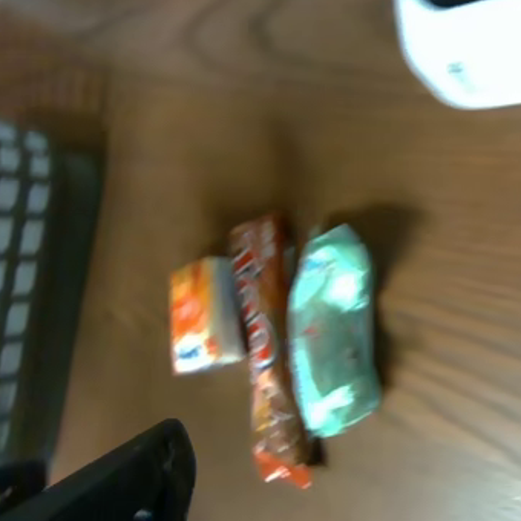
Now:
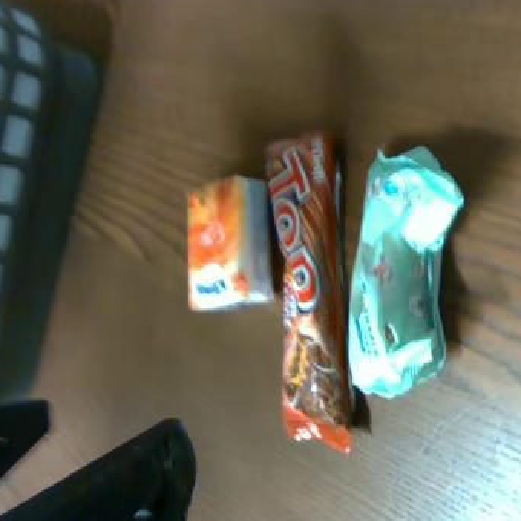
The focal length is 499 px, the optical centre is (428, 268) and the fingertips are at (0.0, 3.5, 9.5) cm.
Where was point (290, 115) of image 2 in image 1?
[249, 201]
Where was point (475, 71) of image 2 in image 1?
[387, 155]
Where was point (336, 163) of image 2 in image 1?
[286, 239]
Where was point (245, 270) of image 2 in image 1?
[217, 336]
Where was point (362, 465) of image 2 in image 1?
[324, 499]
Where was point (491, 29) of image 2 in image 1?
[396, 120]
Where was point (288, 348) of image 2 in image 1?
[255, 400]
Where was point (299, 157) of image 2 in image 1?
[256, 237]
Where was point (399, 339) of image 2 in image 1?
[331, 386]
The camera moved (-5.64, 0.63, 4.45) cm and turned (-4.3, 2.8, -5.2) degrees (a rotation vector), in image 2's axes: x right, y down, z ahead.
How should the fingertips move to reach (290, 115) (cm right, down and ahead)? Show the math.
In image 1: (249, 201)
Lens distortion: small
Without the rotation = (249, 201) rotated by (4.3, -2.8, 5.2) degrees = (227, 143)
Disparity in x = 227 − 290 = -63 px
Pixels from centre = 227 − 428 = -201 px
Depth = (focal length × move right − pixels from centre × move ahead) ÷ disparity = (499 × (-5.64) − (-201) × 4.45) ÷ (-63) = (-2814.36 − (-894.45)) ÷ (-63) = -1919.91 ÷ (-63) = 30.5 cm
Right of the camera = (x − centre x) × depth ÷ focal length = (290 − 428) × 30.5 ÷ 499 = -8.4 cm
Down from the camera = (y − centre y) × depth ÷ focal length = (115 − 268) × 30.5 ÷ 499 = -9.4 cm
From the fingertips = (right, down, depth) − fingertips = (-8.4, -9.4, 30.5) − (0.0, 3.5, 9.5) = (-8.4, -12.9, 21.0) cm
Would closing now pinch that exact spot? no
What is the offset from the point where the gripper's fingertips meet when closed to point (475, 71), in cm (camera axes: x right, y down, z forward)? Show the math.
In image 1: (387, 155)
Lens distortion: small
Without the rotation = (387, 155) rotated by (4.3, -2.8, 5.2) degrees = (374, 110)
Disparity in x = 374 − 475 = -101 px
Pixels from centre = 374 − 428 = -54 px
Depth = (focal length × move right − pixels from centre × move ahead) ÷ disparity = (499 × (-5.64) − (-54) × 4.45) ÷ (-101) = (-2814.36 − (-240.3)) ÷ (-101) = -2574.06 ÷ (-101) = 25.5 cm
Right of the camera = (x − centre x) × depth ÷ focal length = (475 − 428) × 25.5 ÷ 499 = 2.4 cm
Down from the camera = (y − centre y) × depth ÷ focal length = (71 − 268) × 25.5 ÷ 499 = -10.1 cm
From the fingertips = (right, down, depth) − fingertips = (2.4, -10.1, 25.5) − (0.0, 3.5, 9.5) = (2.4, -13.6, 16.0) cm
Would closing now pinch that exact spot? no
